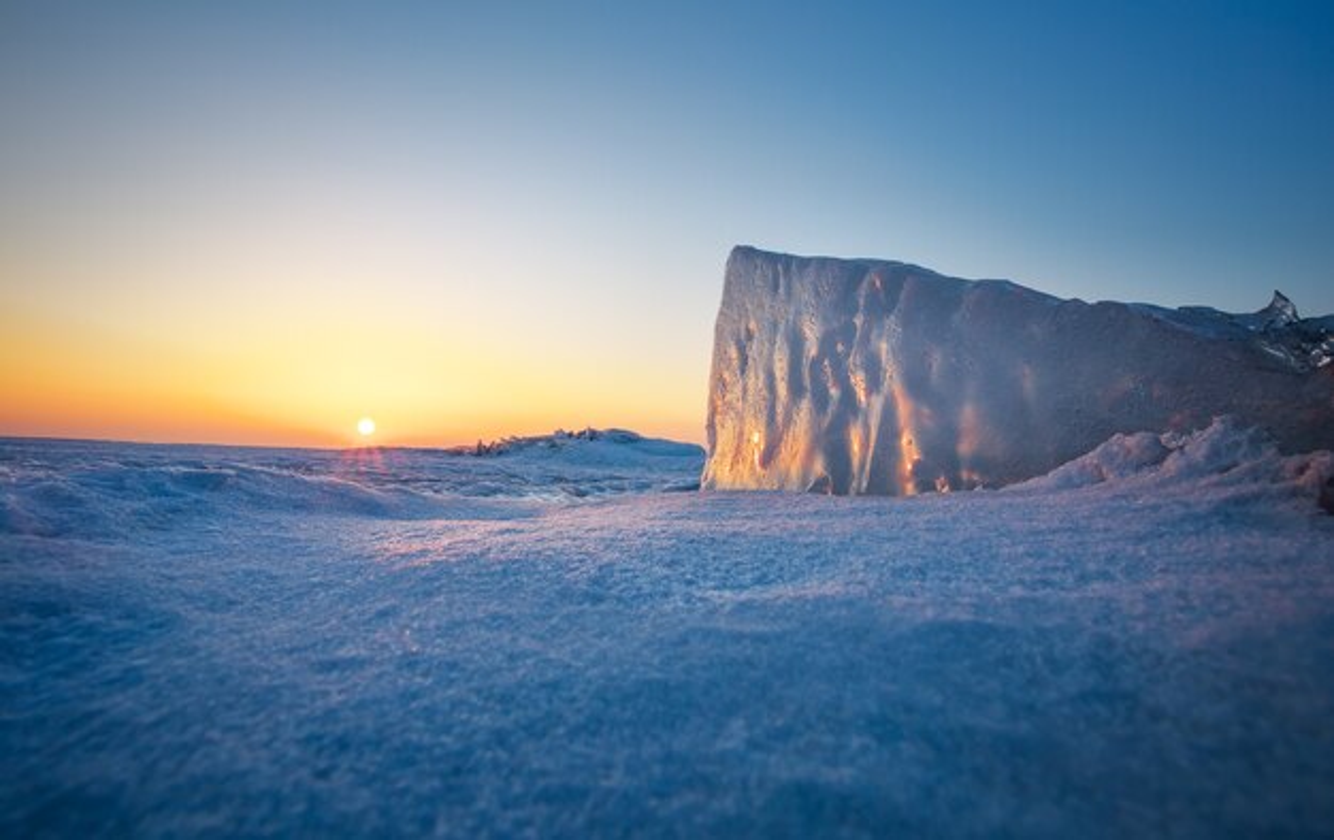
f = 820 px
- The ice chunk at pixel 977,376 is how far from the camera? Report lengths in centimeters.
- 157.1 cm
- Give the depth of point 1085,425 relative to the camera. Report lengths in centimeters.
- 141.8 cm
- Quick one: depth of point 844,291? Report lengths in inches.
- 74.9 in
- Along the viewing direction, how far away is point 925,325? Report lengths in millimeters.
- 1674 mm
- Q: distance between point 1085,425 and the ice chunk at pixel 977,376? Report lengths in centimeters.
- 22.1 cm
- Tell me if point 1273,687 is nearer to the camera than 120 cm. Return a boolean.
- true
